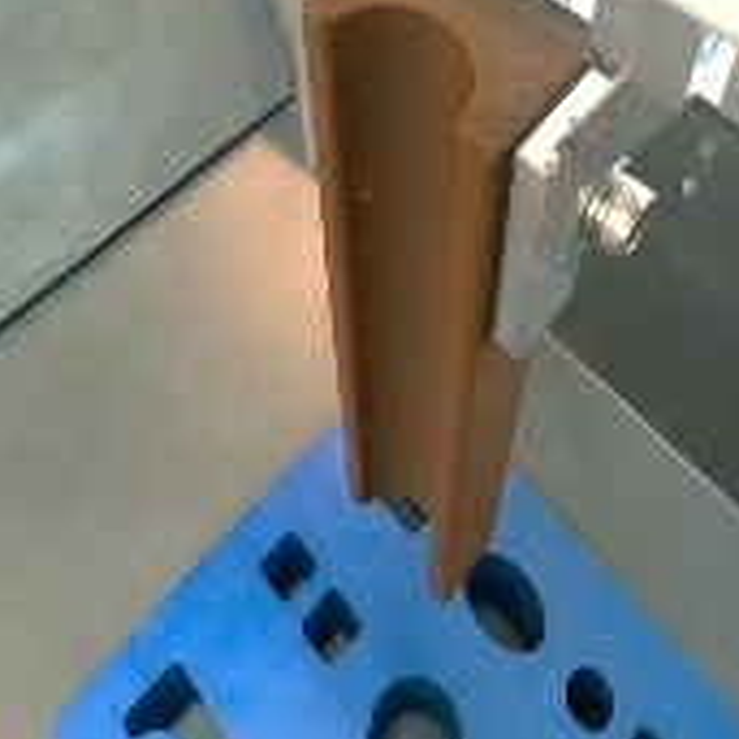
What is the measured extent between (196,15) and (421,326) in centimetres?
44.6

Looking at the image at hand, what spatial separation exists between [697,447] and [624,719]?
6.17 inches

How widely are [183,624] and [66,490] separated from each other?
0.448ft

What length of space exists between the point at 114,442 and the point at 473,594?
0.773 ft

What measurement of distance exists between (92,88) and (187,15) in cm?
8.7

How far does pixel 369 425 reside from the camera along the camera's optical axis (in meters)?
0.202

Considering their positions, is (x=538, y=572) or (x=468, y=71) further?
(x=538, y=572)

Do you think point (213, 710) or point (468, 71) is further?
point (213, 710)

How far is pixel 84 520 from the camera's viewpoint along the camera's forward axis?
41.2 centimetres

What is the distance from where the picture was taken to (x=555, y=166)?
10.0 cm

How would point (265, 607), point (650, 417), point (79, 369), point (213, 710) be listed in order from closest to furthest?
point (213, 710)
point (265, 607)
point (650, 417)
point (79, 369)

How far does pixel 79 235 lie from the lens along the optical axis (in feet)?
1.634

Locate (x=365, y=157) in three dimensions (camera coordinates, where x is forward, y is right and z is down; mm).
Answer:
(140, -1, -33)

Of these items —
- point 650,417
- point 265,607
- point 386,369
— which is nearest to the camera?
point 386,369

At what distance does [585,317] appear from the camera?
433mm

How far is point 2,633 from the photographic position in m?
0.383

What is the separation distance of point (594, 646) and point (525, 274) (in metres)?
0.247

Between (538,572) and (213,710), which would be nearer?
(213,710)

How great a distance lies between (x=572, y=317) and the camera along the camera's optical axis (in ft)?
1.452

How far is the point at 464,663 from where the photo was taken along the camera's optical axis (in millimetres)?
319

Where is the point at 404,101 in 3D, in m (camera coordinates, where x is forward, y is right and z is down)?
(0.131, 0.007, -0.039)

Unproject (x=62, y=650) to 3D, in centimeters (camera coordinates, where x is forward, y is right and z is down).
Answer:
(37.8, -16.9, 11.7)

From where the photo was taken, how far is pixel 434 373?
0.175 m
